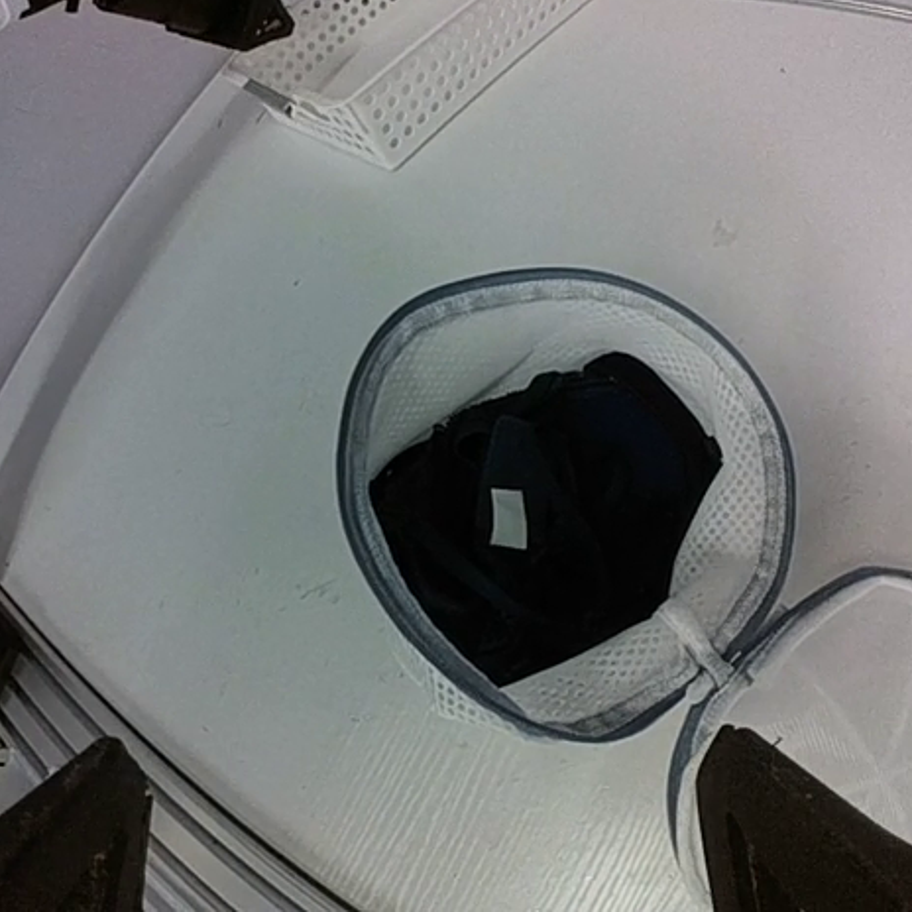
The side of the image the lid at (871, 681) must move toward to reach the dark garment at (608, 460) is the left.
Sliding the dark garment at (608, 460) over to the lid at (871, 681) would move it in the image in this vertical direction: down.
